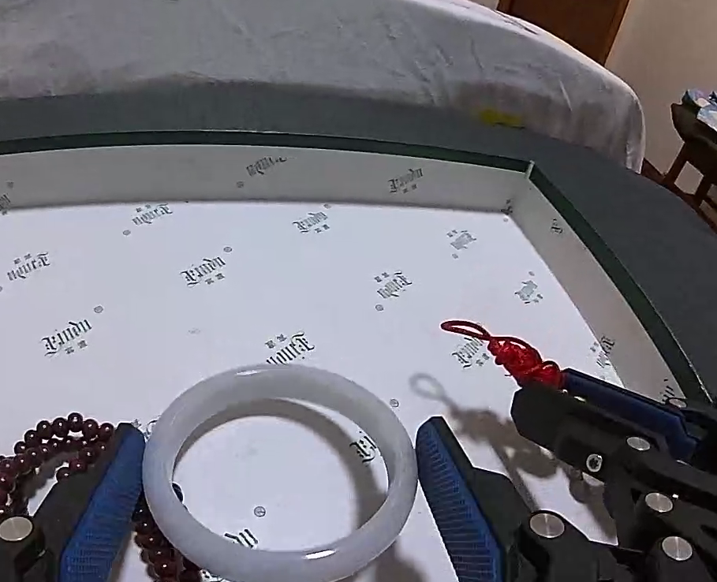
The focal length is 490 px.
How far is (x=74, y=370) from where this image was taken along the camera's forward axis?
134 millimetres

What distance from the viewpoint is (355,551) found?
0.320 feet

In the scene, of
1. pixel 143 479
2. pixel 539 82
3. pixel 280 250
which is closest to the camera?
pixel 143 479

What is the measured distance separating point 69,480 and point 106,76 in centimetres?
36.9

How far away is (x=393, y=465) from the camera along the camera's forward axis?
0.389 feet

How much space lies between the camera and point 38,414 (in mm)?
119

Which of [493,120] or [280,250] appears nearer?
[280,250]

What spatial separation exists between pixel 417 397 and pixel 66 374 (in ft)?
0.387

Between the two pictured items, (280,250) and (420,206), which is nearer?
(280,250)

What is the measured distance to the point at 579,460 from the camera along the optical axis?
119 millimetres

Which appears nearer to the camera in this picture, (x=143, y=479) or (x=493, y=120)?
(x=143, y=479)

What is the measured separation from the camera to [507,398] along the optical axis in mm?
175

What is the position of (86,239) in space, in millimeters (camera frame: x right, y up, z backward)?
(-110, 22, -175)

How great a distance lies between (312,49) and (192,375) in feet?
1.127

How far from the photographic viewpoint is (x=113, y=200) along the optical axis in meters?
0.193

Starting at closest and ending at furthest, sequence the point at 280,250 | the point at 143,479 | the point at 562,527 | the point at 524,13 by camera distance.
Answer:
the point at 562,527
the point at 143,479
the point at 280,250
the point at 524,13

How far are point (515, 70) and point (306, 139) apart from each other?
1.194 feet

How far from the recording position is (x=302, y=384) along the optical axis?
13.4 cm

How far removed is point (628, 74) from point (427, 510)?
2.736 m

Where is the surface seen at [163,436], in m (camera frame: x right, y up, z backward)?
(-0.048, -0.037, -0.110)

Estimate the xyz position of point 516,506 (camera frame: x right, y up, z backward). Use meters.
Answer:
(0.032, -0.041, -0.084)

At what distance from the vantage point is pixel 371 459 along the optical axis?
0.142 metres

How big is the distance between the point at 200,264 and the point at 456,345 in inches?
4.15
